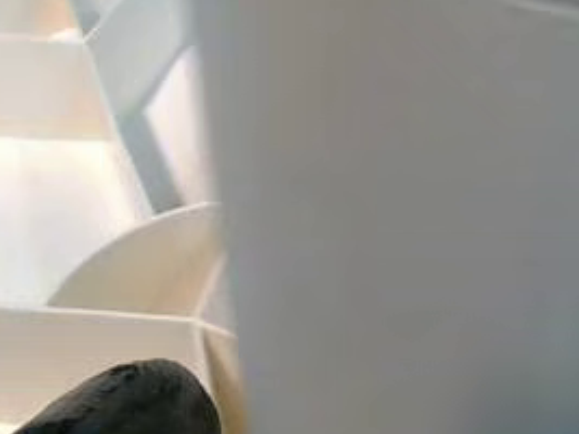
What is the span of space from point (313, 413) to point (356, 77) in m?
0.039

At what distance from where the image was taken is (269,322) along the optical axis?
0.275 ft

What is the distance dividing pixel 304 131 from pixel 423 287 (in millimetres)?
17

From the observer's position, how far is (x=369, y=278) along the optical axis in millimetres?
71

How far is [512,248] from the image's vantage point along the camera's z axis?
0.217 ft

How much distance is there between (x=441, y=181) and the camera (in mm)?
60

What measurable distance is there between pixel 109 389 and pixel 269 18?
0.042m

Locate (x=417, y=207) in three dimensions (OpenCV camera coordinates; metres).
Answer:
(0.009, -0.001, 0.061)

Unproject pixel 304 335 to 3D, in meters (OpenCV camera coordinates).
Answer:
(0.002, 0.011, 0.080)

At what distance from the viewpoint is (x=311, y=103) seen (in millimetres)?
61

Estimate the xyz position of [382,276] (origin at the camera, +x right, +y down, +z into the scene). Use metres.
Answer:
(0.008, 0.005, 0.070)

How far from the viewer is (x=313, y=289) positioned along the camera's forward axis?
7.5 centimetres

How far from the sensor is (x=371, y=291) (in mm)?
72

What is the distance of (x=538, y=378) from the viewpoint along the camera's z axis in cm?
7.7

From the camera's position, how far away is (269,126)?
0.065 m
